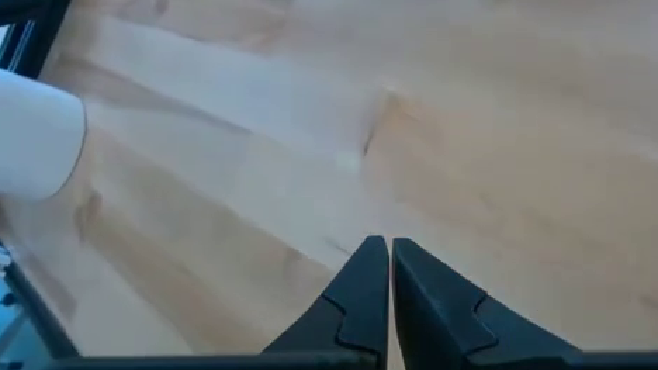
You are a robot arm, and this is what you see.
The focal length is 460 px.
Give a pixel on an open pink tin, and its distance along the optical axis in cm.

I don't see any open pink tin in this image.

